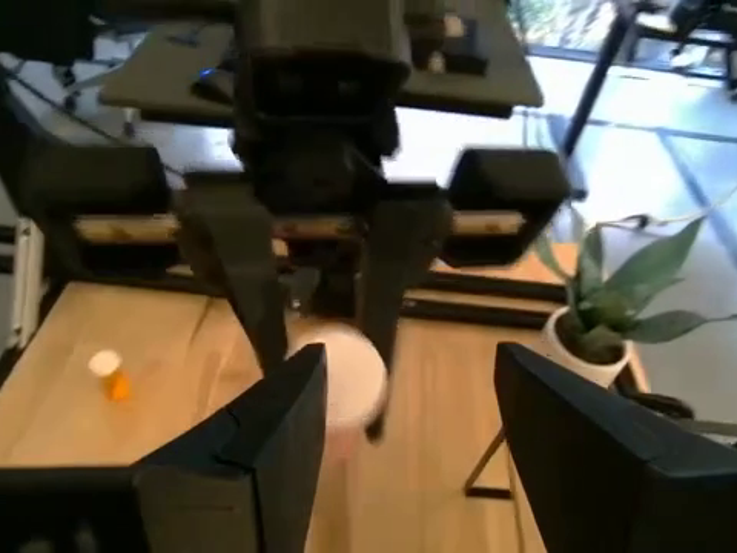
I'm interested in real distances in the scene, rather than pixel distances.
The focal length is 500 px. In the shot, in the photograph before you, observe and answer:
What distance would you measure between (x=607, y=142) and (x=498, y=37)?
1974 mm

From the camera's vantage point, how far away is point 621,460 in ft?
0.203

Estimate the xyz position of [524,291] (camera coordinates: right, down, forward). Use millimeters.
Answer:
(220, 21, 701)

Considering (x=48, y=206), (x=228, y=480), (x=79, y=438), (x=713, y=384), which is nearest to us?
(x=228, y=480)

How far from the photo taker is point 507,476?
1.743 ft

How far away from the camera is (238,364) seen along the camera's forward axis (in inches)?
23.36

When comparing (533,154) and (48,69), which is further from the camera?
(48,69)

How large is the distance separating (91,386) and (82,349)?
2.18 inches

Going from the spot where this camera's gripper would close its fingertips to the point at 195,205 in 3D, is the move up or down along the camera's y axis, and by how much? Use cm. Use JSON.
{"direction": "up", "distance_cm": 4.3}

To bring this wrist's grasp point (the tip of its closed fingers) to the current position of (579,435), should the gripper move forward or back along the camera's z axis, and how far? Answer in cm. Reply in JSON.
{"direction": "back", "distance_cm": 3.7}

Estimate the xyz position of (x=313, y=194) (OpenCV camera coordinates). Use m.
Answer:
(-0.019, -0.029, 0.179)

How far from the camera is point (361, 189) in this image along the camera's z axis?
7.26 inches

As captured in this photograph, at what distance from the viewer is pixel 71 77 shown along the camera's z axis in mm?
2343

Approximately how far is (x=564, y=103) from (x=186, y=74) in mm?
2431

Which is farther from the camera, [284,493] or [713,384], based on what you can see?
[713,384]

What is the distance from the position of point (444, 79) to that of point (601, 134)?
223.3 centimetres

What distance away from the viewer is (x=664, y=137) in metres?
2.768

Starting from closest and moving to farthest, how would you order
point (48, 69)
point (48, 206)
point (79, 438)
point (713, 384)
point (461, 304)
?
point (48, 206) → point (79, 438) → point (461, 304) → point (713, 384) → point (48, 69)

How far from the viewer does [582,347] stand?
1.855 feet

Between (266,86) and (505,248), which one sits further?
(505,248)

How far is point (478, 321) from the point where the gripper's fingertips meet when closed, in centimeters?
57.8

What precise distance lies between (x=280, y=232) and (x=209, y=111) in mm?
772

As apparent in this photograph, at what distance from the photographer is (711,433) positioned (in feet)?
1.316

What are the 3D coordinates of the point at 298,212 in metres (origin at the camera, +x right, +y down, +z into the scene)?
(-0.025, -0.023, 0.180)

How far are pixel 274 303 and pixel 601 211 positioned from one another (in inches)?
93.48

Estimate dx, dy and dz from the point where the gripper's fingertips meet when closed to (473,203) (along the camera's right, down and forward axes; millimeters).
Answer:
(30, -47, 86)

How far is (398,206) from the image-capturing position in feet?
0.594
